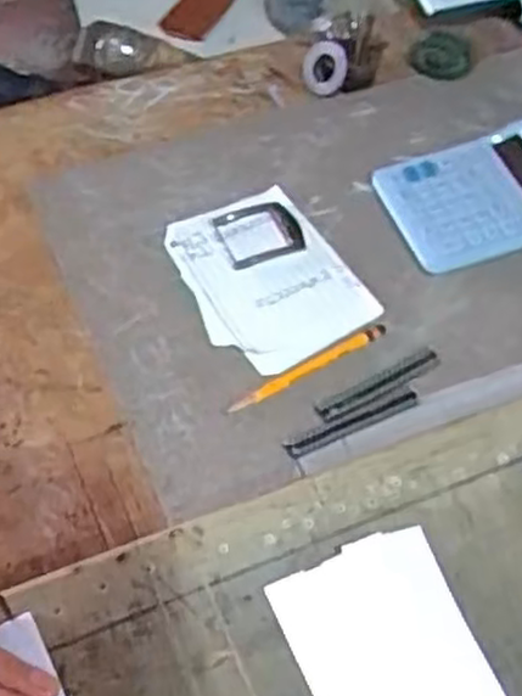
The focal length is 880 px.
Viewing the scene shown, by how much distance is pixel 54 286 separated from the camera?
0.573 meters

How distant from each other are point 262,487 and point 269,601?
0.237ft

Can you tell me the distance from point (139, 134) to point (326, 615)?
1.253 feet

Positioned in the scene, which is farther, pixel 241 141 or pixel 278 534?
pixel 241 141

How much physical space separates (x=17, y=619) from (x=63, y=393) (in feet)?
0.498

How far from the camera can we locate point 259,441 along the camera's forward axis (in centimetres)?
52.1

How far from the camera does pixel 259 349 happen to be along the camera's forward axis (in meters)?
0.562

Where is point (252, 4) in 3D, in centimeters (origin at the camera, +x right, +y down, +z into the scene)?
(-0.9, -30.3, 79.7)

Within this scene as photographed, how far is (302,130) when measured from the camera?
26.61 inches

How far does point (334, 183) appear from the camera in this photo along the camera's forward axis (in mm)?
647

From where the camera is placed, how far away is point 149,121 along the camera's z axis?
26.10 inches

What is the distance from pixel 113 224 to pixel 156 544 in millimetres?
242

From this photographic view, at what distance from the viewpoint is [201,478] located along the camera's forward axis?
19.72 inches

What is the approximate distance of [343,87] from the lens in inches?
27.38

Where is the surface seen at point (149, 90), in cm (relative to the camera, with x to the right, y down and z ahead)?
(-8.7, -19.7, 68.1)

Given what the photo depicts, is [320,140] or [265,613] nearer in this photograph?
[265,613]

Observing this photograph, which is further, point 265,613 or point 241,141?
point 241,141

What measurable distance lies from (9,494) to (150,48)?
0.390 metres

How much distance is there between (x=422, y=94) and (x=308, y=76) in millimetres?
93

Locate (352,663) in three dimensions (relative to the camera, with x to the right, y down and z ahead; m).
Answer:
(0.045, 0.158, 0.436)

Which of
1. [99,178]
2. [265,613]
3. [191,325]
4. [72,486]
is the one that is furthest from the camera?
[99,178]

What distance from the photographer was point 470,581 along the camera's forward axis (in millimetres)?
466

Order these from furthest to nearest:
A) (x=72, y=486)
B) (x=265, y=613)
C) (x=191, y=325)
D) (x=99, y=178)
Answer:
(x=99, y=178) → (x=191, y=325) → (x=72, y=486) → (x=265, y=613)
